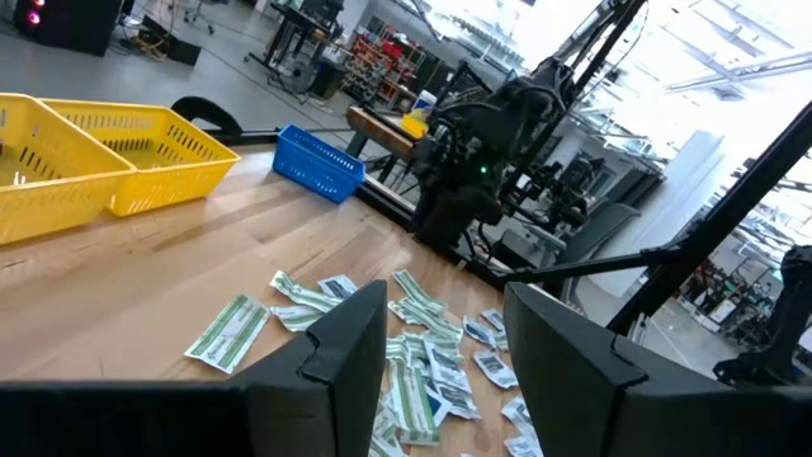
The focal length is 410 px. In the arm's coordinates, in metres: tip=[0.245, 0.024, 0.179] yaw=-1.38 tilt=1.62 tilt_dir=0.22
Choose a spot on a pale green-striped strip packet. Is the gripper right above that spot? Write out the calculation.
Pale green-striped strip packet: at (221, 347)
Spot straight below the gripper: below the image
Error right in the image ~ -0.063 m
Error up in the image ~ 0.165 m
Image right, in the arm's axes = (cos(yaw), sin(yaw)) = (cos(-1.38), sin(-1.38)) = (0.190, -0.982)
Image up, in the arm's axes = (-sin(yaw), cos(yaw)) = (0.982, 0.190)
Move = error right * image right + error up * image up = -0.063 * (0.190, -0.982) + 0.165 * (0.982, 0.190) = (0.150, 0.093) m
Goal = tip + move = (0.245, 0.024) + (0.150, 0.093) = (0.395, 0.117) m
Length of the move = sqrt(0.150**2 + 0.093**2) = 0.176 m
Lined up (within 0.02 m)? 0.176 >= 0.02, so no
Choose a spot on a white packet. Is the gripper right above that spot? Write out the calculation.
White packet: at (495, 368)
Spot straight below the gripper: below the image
Error right in the image ~ 0.213 m
Error up in the image ~ 0.328 m
Image right, in the arm's axes = (cos(yaw), sin(yaw)) = (cos(-1.38), sin(-1.38)) = (0.190, -0.982)
Image up, in the arm's axes = (-sin(yaw), cos(yaw)) = (0.982, 0.190)
Move = error right * image right + error up * image up = 0.213 * (0.190, -0.982) + 0.328 * (0.982, 0.190) = (0.363, -0.147) m
Goal = tip + move = (0.245, 0.024) + (0.363, -0.147) = (0.608, -0.123) m
Length of the move = sqrt(0.363**2 + (-0.147)**2) = 0.392 m
Lined up (within 0.02 m)? 0.392 >= 0.02, so no
